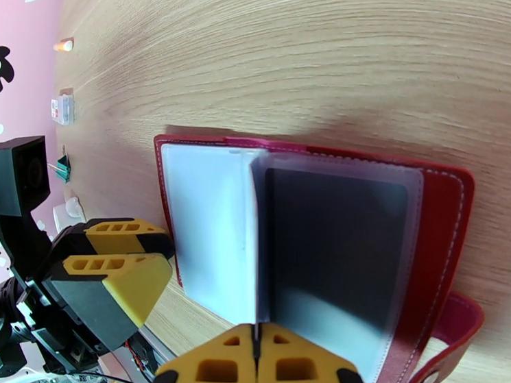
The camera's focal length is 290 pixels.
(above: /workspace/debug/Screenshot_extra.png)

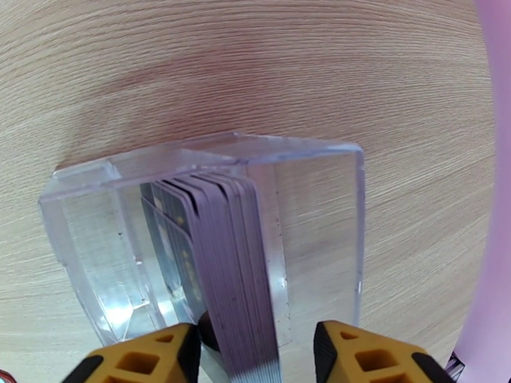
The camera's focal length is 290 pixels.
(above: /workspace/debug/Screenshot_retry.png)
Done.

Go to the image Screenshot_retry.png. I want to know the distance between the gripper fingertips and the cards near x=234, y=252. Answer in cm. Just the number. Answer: 3.9
